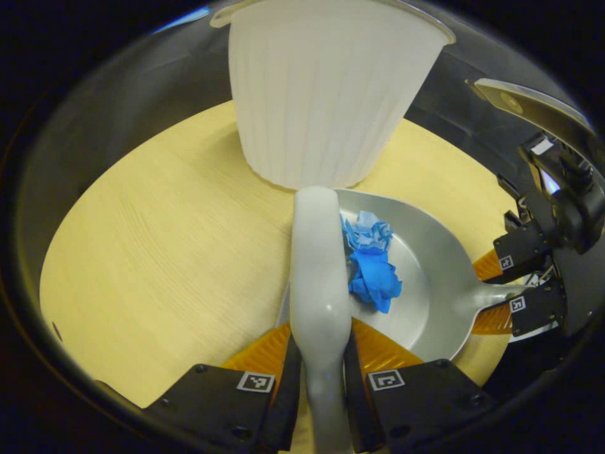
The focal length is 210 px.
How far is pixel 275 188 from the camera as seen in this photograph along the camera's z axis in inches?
9.68

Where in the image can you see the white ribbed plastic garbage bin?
[326, 88]

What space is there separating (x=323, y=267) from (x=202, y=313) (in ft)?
0.450

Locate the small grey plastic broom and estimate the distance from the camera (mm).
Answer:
(316,265), 118 mm

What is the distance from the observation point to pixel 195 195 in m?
0.232

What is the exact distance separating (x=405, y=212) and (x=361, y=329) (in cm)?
14.1

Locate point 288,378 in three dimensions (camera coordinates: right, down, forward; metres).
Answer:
(-0.008, 0.076, 0.066)

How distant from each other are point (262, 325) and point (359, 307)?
0.093 m

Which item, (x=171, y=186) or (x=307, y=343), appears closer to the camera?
(x=307, y=343)

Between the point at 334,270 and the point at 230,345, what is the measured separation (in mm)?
134

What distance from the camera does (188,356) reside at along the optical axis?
0.441ft

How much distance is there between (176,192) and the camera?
0.231 m

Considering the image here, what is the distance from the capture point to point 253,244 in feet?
0.673

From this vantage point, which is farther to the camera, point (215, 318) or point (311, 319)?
point (215, 318)

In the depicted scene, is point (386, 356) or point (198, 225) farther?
point (198, 225)

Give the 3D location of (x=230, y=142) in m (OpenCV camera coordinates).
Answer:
(-0.120, -0.157, 0.291)

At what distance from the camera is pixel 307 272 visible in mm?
116

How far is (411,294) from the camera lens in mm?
177

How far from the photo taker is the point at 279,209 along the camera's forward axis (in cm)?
23.0
